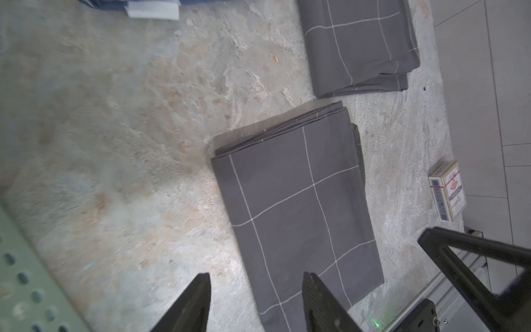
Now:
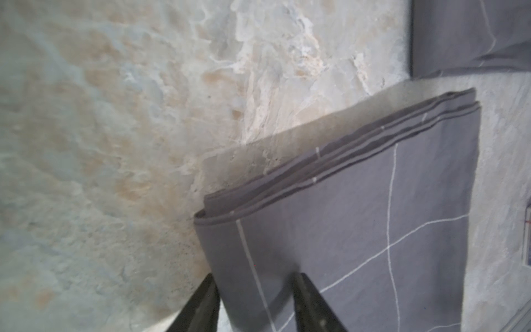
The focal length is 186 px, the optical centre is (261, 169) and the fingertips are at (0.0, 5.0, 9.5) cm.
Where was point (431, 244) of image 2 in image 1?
[341, 185]
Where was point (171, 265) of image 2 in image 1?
[200, 186]
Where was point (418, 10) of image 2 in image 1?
[314, 67]
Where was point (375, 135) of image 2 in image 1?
[292, 123]
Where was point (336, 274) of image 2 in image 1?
[283, 195]
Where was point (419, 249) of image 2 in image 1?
[335, 188]
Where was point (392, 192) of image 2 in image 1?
[307, 151]
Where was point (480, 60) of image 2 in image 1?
[354, 87]
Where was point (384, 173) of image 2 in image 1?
[299, 140]
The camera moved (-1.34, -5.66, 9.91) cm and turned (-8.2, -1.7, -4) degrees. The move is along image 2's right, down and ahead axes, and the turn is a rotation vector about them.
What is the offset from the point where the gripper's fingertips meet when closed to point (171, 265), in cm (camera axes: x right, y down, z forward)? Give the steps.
In image 1: (200, 186)
Lens distortion: small
With the camera's turn undone = (200, 186) rotated by (8.2, 1.7, 4) degrees = (206, 155)
Disparity in y = 155 - 265 = -110 px
Pixels from centre = 155 - 169 = -14 px
Depth = (focal length · move down - pixels from centre · move ahead) / disparity = (186 · (-5.66) - (-14) · 9.91) / (-110) = (-1052.76 - (-138.74)) / (-110) = -914.02 / (-110) = 8.3 cm
Right of the camera ≈ -4.0 cm
Down from the camera ≈ 4.0 cm
From the fingertips = (right, down, depth) - fingertips = (-4.0, 4.0, 8.3) - (0.0, 5.0, 9.5) = (-4.0, -1.0, -1.2) cm
Between the fingers? maybe
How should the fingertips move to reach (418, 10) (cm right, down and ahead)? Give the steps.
In image 1: (314, 67)
Lens distortion: small
With the camera's turn undone = (314, 67) rotated by (8.2, 1.7, 4) degrees = (334, 33)
Disparity in x = 334 - 418 = -84 px
Pixels from centre = 334 - 261 = 73 px
Depth = (focal length · move right - pixels from centre · move ahead) / disparity = (186 · (-1.34) - 73 · 9.91) / (-84) = (-249.24 - 723.43) / (-84) = -972.67 / (-84) = 11.6 cm
Right of the camera ≈ 9.8 cm
Down from the camera ≈ -9.3 cm
From the fingertips = (right, down, depth) - fingertips = (9.8, -9.3, 11.6) - (0.0, 5.0, 9.5) = (9.8, -14.3, 2.1) cm
Between the fingers? no
